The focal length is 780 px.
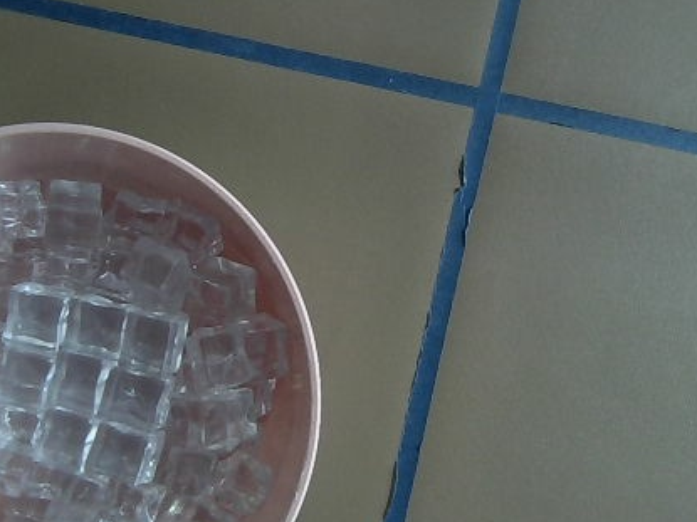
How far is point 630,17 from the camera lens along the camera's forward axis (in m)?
0.376

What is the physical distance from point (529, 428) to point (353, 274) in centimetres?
11.1

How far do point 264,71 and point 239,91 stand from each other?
0.016 metres

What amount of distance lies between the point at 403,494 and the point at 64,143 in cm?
21.9

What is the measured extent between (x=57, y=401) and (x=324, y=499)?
0.436ft

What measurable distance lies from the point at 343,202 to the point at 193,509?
15.5 centimetres

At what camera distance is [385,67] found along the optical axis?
14.87 inches

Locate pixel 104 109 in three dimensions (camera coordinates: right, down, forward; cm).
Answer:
(-11.9, -7.4, 38.0)

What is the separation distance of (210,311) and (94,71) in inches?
5.66

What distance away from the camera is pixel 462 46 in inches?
14.85

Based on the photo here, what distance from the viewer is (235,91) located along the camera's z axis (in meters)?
0.379

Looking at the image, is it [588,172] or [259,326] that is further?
[588,172]

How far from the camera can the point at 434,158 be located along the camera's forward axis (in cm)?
37.5

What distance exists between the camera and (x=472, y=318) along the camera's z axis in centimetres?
37.2

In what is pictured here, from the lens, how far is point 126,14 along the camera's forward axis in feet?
1.251

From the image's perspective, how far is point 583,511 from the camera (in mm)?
367

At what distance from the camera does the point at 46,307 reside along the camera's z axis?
317 millimetres

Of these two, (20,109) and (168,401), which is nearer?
(168,401)

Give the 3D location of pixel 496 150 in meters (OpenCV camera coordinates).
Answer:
(0.071, -0.053, 0.375)

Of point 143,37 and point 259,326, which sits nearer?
point 259,326

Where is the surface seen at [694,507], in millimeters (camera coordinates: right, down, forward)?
(163, 116, 367)
